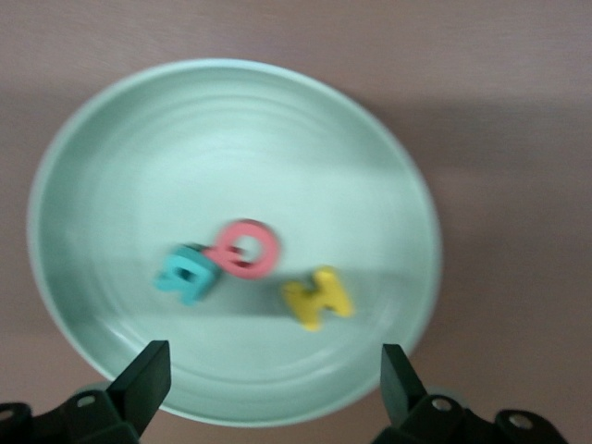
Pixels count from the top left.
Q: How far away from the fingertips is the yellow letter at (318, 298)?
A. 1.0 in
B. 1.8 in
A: B.
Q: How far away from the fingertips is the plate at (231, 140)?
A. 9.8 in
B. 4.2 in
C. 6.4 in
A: B.
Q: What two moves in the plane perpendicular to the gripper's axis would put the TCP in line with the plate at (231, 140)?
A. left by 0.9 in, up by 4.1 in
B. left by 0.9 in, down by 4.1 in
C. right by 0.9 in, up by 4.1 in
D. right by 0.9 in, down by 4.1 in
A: A.
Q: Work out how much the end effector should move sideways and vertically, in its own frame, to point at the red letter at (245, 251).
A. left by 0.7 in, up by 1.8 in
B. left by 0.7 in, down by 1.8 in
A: A.
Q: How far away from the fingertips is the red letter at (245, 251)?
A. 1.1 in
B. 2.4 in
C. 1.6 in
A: B.
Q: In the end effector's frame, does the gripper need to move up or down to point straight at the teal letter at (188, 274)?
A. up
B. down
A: A.
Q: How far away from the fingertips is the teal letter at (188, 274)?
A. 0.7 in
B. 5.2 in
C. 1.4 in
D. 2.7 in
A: D.
